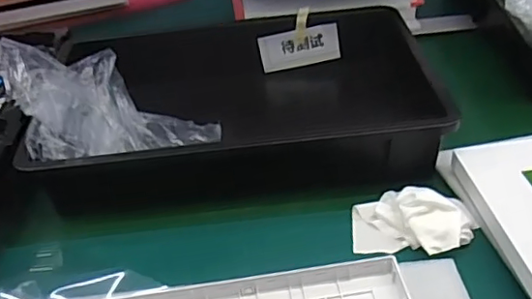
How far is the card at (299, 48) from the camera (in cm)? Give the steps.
Edge pixels: (260, 56), (339, 40)
Real span ~ 10.9 cm
Apparent span = sqrt((339 - 260)**2 + (56 - 40)**2) = 81 px
Focal length ~ 570 px
Depth = focal length * real span / apparent span = 570 * 10.9 / 81 = 76.7 cm
